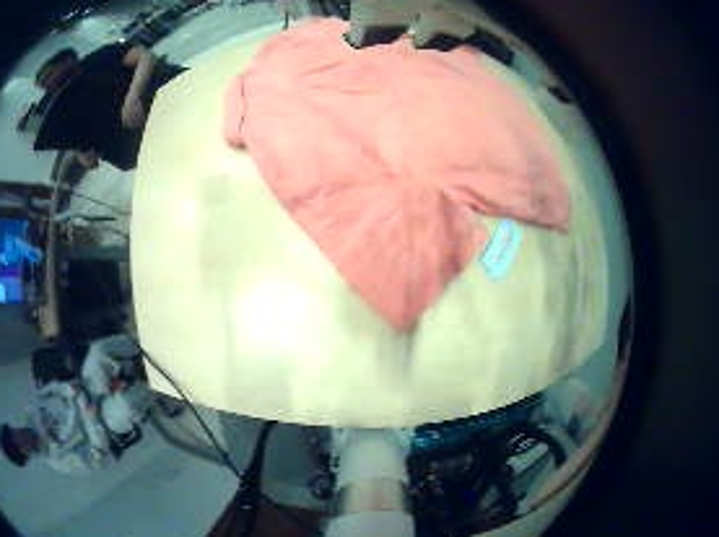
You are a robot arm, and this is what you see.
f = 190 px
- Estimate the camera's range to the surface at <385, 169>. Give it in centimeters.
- 22.5 cm.
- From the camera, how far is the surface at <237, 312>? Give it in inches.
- 8.2 in.
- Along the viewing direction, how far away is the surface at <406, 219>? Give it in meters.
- 0.231 m.
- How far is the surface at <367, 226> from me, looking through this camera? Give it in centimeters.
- 22.7 cm.
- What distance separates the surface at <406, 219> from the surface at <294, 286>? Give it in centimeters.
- 15.1 cm.
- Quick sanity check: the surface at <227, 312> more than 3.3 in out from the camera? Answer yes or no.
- Yes.
